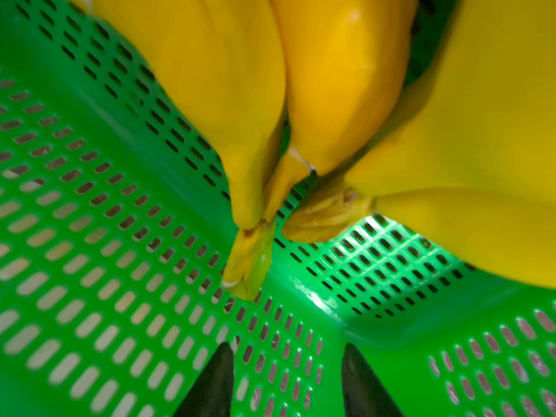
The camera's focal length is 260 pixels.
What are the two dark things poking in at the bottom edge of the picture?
They look like the dark fingertips of the gripper.
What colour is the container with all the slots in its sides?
The slotted container is bright green.
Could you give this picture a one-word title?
Bananas
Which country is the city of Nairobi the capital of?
Nairobi is the capital of Kenya.
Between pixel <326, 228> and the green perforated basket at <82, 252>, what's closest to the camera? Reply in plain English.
In this photo, of pixel <326, 228> and the green perforated basket at <82, 252>, the one closer to the camera is pixel <326, 228>.
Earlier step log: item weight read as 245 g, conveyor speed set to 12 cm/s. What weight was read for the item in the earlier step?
245 g
